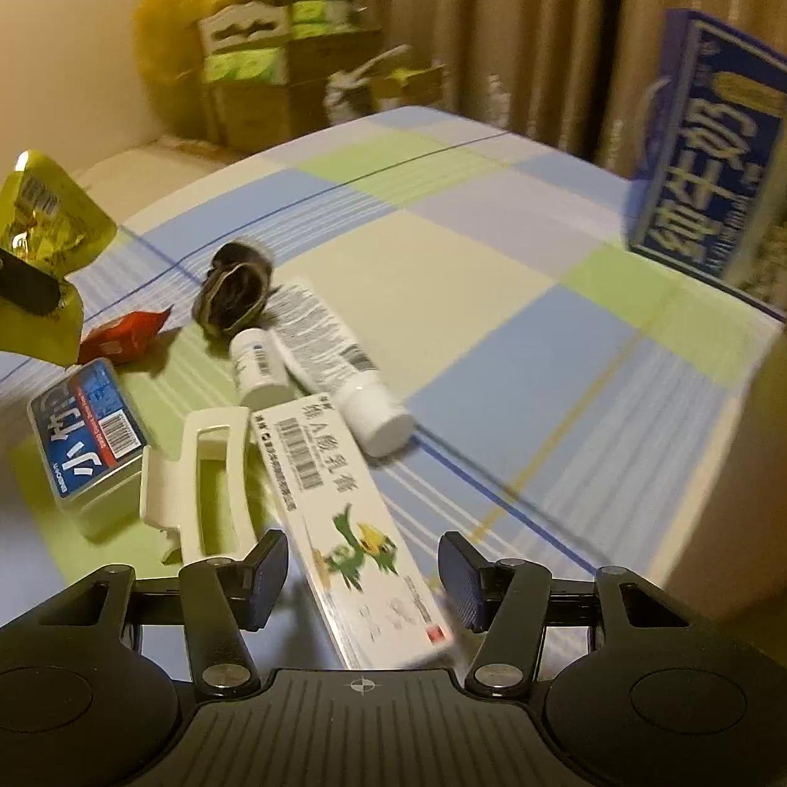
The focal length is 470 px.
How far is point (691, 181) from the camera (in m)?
0.254
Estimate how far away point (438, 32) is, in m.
1.098
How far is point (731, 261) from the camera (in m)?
0.280
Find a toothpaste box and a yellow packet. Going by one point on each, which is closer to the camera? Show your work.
Toothpaste box: at (381, 615), depth ≈ 14.7 cm
Yellow packet: at (43, 217), depth ≈ 17.7 cm
Comparison: 14.7 < 17.7
Closer to the camera: toothpaste box
